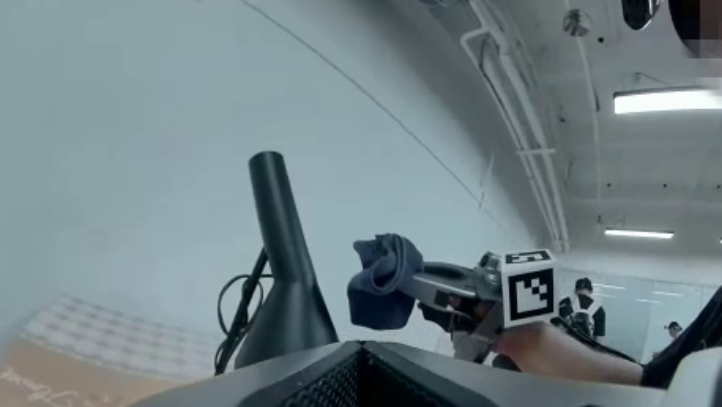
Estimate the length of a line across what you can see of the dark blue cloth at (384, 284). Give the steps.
True size: about 12.3 cm
Edge pixels: (378, 328), (391, 234)
Apparent size = sqrt((391 - 378)^2 + (328 - 234)^2) = 95 px
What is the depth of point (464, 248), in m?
2.079
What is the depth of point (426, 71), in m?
1.712
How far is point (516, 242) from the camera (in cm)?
314.2
